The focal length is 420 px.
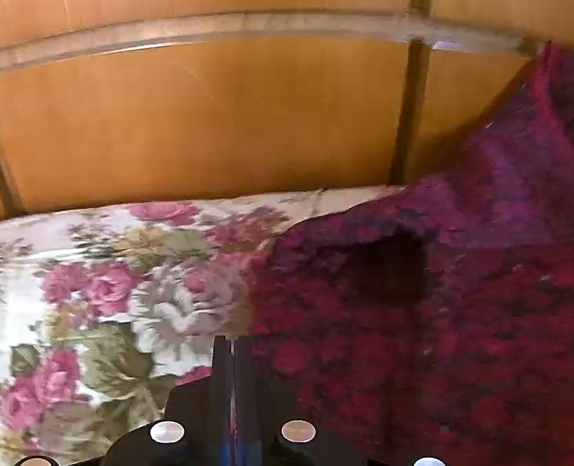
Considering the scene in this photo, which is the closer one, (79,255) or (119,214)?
(79,255)

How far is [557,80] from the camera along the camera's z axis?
323mm

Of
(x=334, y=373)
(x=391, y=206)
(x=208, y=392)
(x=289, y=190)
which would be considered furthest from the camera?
(x=289, y=190)

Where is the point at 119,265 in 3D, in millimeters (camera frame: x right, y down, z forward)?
(-108, 21, 256)

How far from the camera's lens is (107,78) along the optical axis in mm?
296

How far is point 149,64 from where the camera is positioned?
0.297 meters

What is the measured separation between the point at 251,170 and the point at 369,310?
19.6 cm

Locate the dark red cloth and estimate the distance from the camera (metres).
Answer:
(538, 348), 0.168 metres

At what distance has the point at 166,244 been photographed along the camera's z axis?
279 millimetres

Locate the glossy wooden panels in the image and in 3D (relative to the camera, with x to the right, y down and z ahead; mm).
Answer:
(162,117), at (-100, -96, 326)

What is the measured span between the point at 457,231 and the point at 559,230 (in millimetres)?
76

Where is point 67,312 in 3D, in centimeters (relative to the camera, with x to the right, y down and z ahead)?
(-13.1, 4.8, 22.6)

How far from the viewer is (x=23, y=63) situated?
0.883 ft

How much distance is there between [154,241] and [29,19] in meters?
0.204

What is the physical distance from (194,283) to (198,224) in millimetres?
68

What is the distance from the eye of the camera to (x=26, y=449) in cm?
16.1

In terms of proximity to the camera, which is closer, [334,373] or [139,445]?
[139,445]

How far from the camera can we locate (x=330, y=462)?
69 millimetres

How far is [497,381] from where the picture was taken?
0.160 meters
